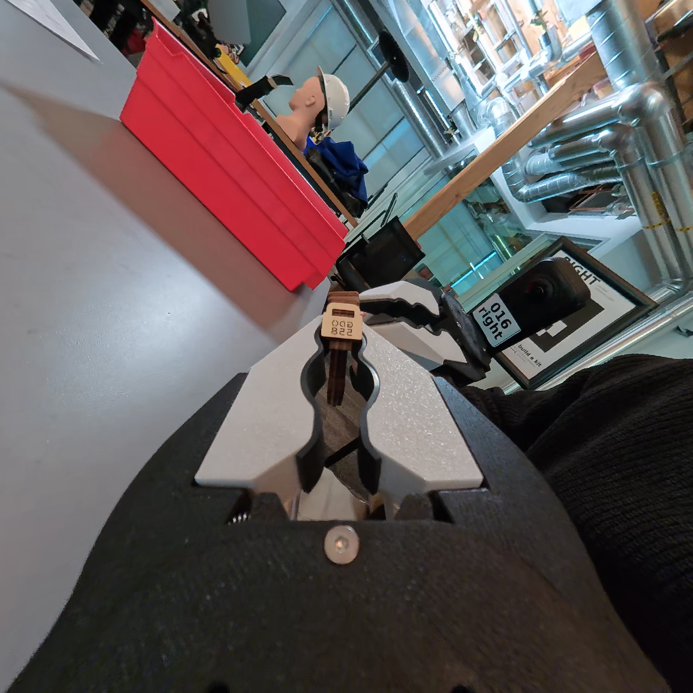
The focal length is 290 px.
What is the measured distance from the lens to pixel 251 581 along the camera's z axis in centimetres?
4.6

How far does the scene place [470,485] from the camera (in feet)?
0.21

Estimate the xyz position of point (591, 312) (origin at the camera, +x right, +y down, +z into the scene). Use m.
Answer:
(0.555, -0.078, 0.660)

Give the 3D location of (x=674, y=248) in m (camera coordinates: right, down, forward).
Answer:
(2.480, -0.745, 2.201)

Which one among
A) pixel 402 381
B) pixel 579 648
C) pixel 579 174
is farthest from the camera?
pixel 579 174

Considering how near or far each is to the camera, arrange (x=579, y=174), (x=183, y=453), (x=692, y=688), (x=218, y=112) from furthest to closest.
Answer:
(x=579, y=174)
(x=218, y=112)
(x=692, y=688)
(x=183, y=453)

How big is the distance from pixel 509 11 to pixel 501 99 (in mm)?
645

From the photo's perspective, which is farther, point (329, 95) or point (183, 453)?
point (329, 95)

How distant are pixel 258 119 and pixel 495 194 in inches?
143.60

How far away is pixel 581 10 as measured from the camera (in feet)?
5.80

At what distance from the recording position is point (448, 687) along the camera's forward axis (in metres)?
0.04

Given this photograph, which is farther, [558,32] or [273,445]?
[558,32]

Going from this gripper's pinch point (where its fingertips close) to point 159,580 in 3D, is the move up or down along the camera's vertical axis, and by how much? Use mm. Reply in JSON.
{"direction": "down", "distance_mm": 51}

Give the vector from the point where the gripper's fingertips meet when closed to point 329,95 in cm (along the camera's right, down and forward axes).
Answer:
(-8.6, -124.0, 129.9)

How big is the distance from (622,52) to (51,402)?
10.186ft

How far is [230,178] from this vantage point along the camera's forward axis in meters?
0.34

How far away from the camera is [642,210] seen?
2159 millimetres

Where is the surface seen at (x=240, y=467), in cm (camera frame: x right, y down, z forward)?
(-2.4, 2.8, 6.7)

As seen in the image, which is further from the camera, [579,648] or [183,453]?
[183,453]

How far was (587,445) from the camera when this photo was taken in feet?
0.88

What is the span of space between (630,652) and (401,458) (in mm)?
43

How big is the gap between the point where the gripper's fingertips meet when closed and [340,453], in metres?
0.80

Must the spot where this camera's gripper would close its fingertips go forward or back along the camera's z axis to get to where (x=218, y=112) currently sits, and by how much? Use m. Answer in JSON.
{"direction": "forward", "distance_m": 0.158}

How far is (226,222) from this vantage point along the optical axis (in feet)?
1.21

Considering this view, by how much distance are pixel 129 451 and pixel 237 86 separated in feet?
13.41

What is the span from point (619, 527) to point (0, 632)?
30.6cm

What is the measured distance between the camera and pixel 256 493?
6.3 cm
